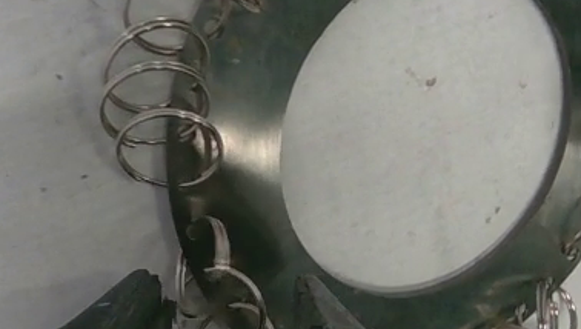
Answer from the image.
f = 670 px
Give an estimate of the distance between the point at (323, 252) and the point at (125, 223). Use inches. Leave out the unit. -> 2.1
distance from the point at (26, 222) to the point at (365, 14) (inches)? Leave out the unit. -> 3.5
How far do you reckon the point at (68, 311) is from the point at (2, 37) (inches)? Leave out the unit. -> 2.4
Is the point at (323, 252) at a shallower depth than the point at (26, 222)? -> Nope
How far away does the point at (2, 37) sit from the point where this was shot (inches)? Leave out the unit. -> 5.0
